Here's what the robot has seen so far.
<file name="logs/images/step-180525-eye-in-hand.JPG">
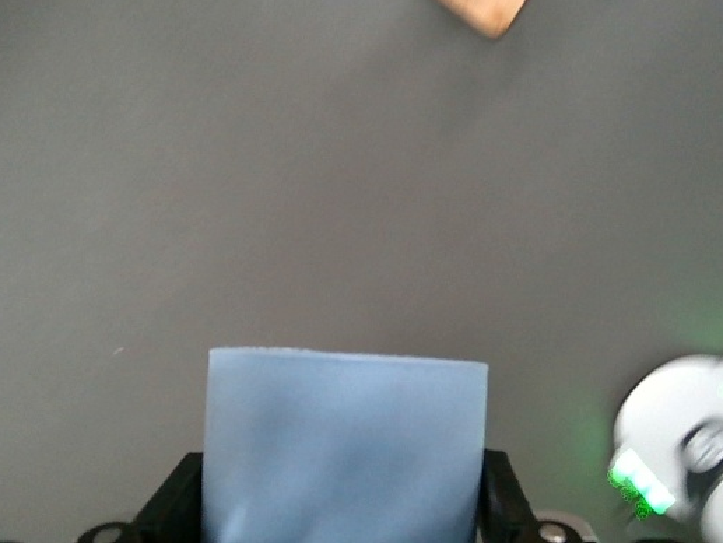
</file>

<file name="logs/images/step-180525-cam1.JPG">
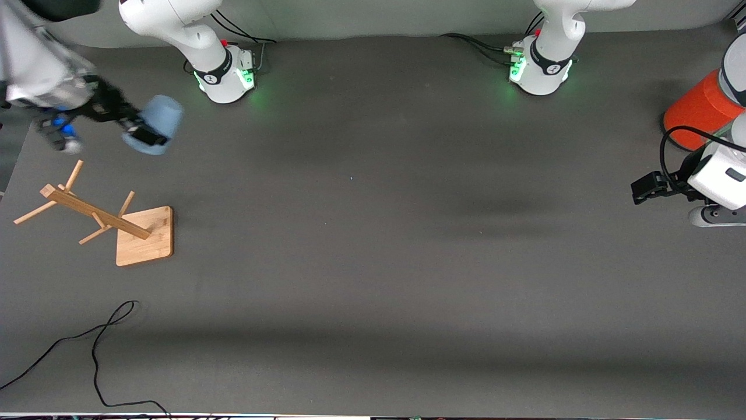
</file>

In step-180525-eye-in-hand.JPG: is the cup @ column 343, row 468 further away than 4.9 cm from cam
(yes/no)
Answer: yes
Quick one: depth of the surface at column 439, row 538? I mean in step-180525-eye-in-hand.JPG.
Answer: about 11.8 cm
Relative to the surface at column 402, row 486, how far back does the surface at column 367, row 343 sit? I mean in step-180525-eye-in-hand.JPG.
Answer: about 45.0 cm
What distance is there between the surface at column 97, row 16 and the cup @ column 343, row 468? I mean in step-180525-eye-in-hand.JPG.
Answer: about 49.6 cm
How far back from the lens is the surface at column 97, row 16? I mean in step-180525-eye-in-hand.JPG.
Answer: about 47.2 cm
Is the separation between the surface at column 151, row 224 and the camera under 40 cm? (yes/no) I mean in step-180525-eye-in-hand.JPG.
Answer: no
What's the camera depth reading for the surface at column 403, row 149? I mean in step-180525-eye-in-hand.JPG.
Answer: about 50.7 cm
